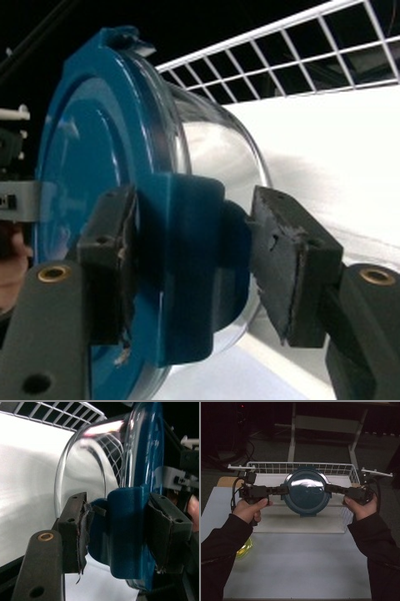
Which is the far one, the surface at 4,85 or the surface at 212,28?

the surface at 212,28

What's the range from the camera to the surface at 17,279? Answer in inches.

10.7 inches

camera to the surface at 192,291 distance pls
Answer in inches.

3.5 inches

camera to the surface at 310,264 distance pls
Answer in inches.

2.8 inches

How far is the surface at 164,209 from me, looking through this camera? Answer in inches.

3.3 inches

